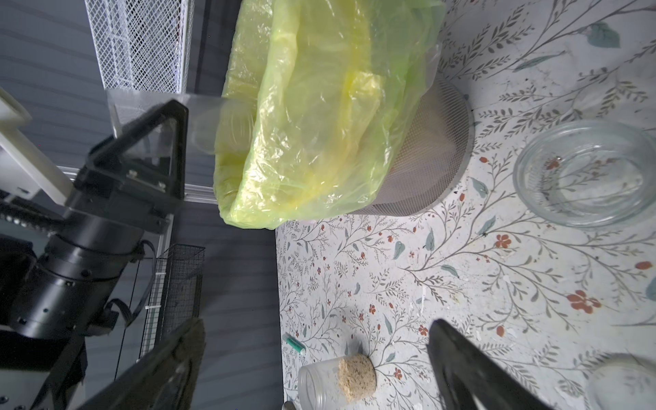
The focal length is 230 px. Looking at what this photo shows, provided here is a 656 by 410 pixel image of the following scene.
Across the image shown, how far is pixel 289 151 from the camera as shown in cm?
16.6

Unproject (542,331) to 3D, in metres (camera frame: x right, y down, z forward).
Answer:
(0.226, 0.122, 0.231)

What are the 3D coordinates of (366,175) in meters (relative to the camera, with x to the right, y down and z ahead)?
(0.041, -0.021, 0.195)

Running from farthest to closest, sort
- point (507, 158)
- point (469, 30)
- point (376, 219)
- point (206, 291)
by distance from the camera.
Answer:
point (206, 291)
point (376, 219)
point (469, 30)
point (507, 158)

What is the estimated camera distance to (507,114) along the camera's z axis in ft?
0.91

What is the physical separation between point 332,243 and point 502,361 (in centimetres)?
36.0

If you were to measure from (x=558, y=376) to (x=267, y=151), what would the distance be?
0.33 m

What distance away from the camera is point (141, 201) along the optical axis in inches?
7.08

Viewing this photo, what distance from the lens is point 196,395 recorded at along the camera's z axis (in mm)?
644

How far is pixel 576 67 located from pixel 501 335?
0.888 ft

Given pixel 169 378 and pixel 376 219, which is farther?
pixel 376 219

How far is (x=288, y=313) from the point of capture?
2.378ft

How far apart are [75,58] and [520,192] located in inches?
29.65

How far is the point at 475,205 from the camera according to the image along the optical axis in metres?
0.30

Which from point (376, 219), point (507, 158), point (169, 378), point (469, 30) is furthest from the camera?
point (376, 219)

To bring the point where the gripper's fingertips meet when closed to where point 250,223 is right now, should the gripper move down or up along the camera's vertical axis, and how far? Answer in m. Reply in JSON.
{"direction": "up", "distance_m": 0.031}

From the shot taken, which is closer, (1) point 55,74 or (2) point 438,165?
(2) point 438,165

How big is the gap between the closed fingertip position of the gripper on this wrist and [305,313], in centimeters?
59.5

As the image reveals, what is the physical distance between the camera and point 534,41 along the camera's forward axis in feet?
0.86

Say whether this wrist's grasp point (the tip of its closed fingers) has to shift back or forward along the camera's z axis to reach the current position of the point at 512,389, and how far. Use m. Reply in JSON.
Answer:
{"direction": "back", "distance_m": 0.035}

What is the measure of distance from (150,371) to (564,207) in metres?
0.34

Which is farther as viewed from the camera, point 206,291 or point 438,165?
point 206,291

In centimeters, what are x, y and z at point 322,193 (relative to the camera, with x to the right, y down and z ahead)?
(0.3, -0.6, 19.2)

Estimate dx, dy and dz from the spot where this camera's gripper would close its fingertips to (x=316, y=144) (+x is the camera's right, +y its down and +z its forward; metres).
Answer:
(-0.001, -0.090, 0.077)

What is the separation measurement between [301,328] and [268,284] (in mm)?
260

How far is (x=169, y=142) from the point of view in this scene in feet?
0.64

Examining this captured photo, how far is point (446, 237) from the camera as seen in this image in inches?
12.76
